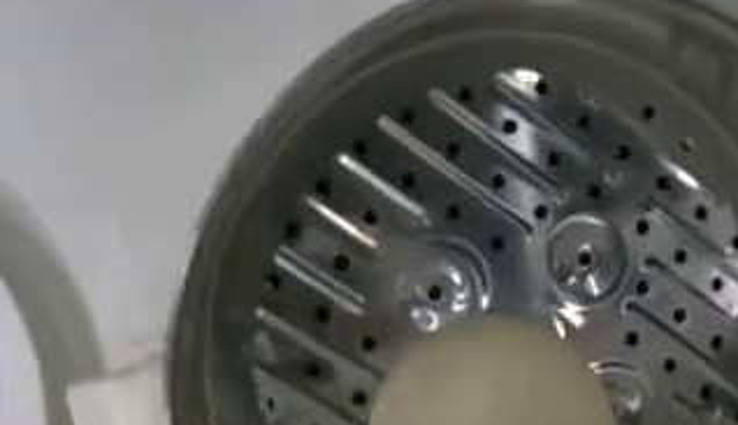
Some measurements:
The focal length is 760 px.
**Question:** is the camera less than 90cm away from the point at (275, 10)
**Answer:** yes

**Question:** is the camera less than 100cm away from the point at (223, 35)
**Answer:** yes

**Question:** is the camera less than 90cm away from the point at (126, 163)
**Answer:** yes

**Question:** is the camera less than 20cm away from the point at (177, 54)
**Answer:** no

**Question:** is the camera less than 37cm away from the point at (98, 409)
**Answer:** yes

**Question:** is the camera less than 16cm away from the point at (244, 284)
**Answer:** no

